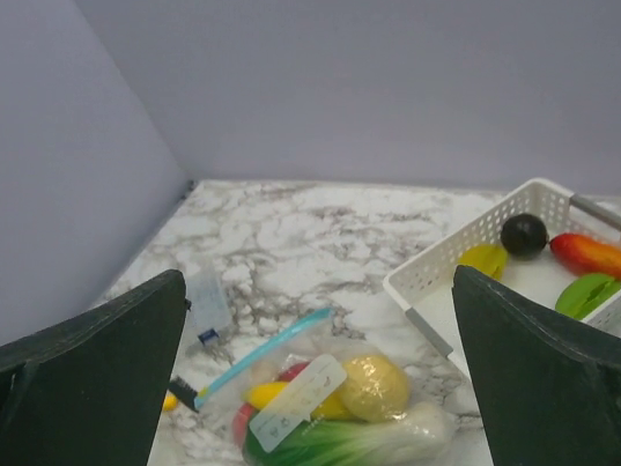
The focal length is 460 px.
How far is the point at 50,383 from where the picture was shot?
0.266 ft

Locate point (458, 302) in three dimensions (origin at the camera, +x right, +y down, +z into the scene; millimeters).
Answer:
(46, 22, 141)

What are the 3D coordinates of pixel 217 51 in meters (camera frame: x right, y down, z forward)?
(-0.167, -0.328, 0.818)

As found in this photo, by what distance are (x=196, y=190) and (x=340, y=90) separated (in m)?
0.47

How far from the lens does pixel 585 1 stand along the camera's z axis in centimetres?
52.6

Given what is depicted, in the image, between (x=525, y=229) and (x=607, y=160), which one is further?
(x=607, y=160)

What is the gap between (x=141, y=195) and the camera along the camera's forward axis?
103.5 centimetres

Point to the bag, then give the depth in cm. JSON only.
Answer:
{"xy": [345, 414], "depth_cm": 50.1}

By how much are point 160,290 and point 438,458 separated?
48.7cm

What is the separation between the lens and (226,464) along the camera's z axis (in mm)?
589

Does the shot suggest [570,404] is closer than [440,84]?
Yes

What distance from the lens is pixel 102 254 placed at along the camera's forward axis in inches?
37.78

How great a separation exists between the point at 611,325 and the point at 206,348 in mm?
575

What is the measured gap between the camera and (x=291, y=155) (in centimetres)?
94.2

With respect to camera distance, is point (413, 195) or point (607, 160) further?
point (413, 195)

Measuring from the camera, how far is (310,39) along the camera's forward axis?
2.377 feet

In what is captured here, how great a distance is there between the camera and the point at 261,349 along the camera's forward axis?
58.9cm

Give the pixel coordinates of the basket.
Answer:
[449, 270]

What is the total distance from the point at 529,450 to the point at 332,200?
2.688ft
